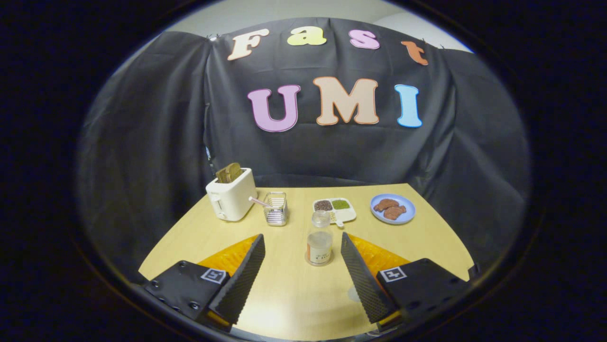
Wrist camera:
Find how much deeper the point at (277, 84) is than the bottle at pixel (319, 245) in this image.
374 millimetres
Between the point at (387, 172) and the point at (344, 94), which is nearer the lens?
the point at (344, 94)
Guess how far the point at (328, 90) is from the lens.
687 millimetres
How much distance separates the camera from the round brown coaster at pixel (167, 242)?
I don't see a round brown coaster.
